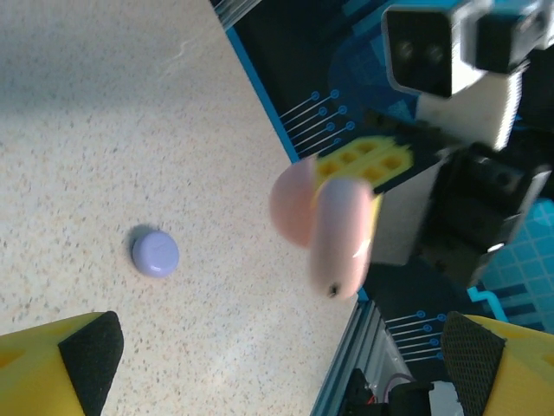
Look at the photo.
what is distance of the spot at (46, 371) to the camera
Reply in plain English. In camera coordinates, the spot at (46, 371) has a depth of 66 mm.
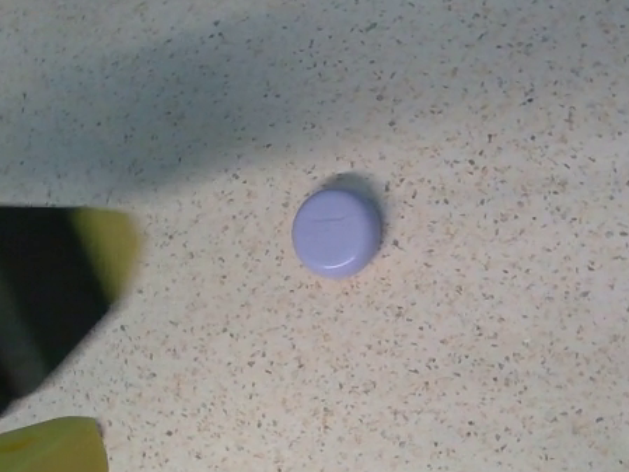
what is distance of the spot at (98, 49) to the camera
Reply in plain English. In camera coordinates, the spot at (98, 49) has a depth of 406 mm.
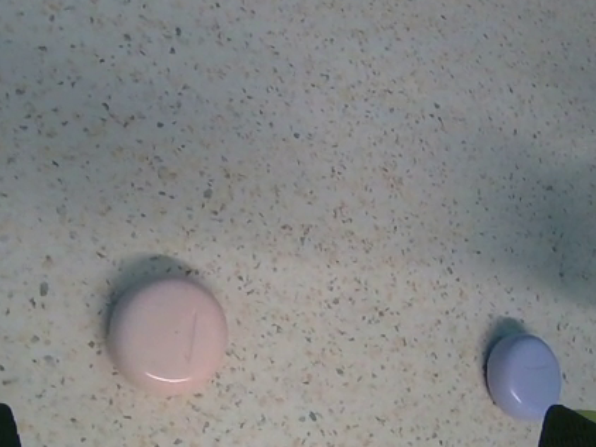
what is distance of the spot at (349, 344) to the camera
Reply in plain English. In camera coordinates, the spot at (349, 344) has a depth of 283 mm.
